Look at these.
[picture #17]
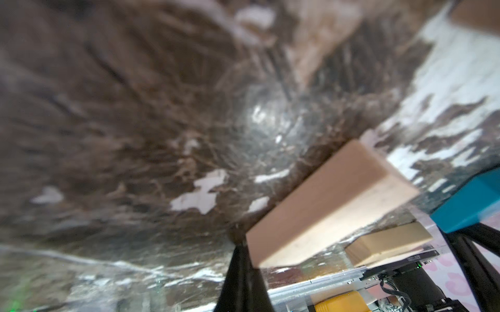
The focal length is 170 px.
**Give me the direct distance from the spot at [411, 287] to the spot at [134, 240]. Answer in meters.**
Around 0.523 m.

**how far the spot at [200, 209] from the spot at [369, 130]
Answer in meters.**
Around 0.059 m.

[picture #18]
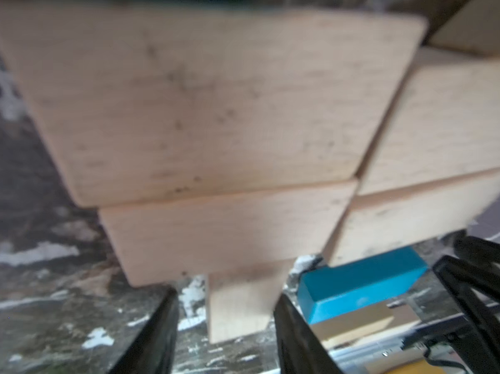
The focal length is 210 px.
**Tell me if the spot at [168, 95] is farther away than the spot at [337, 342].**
No.

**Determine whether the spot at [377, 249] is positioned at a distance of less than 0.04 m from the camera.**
No.

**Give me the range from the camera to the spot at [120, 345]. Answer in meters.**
Around 0.107 m.

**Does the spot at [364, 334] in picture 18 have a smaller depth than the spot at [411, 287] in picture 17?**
Yes.

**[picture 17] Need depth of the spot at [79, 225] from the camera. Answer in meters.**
Around 0.052 m.

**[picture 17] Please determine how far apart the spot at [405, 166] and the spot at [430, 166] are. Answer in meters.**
Around 0.019 m.

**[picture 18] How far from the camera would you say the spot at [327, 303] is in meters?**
Around 0.106 m.

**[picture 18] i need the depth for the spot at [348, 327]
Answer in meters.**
Around 0.165 m.

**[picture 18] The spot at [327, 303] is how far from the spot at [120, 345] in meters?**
Around 0.112 m.

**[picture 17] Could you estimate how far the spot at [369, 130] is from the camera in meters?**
Around 0.052 m.

